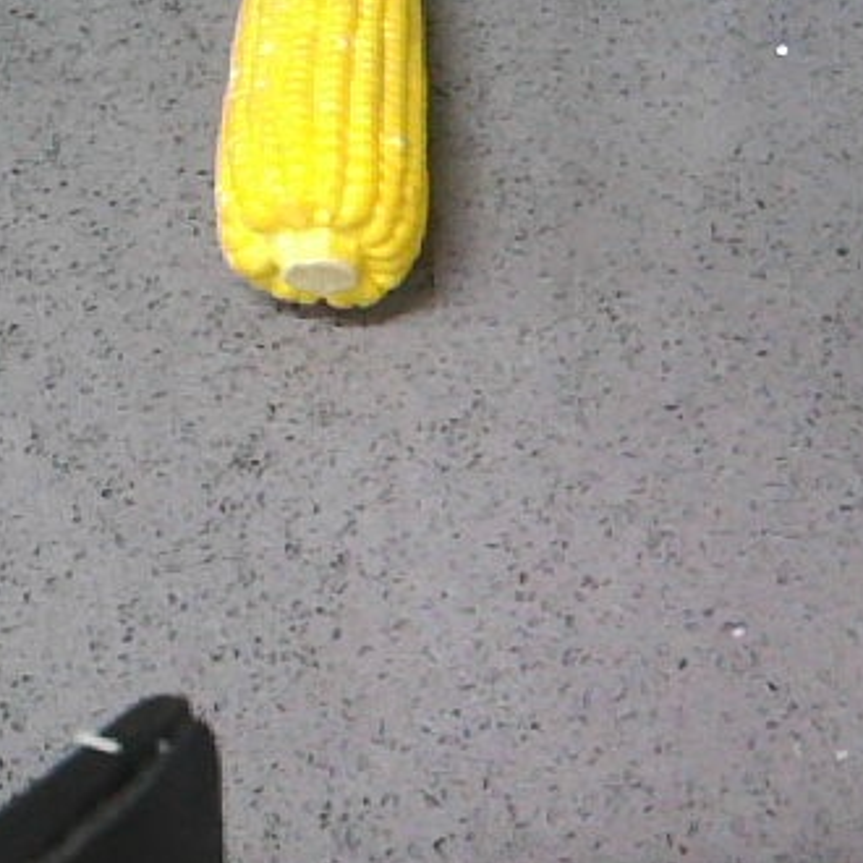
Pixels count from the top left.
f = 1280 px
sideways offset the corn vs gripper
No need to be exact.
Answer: Should be 7 cm to the left.
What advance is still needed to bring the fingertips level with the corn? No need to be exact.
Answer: Looks like 23 cm.
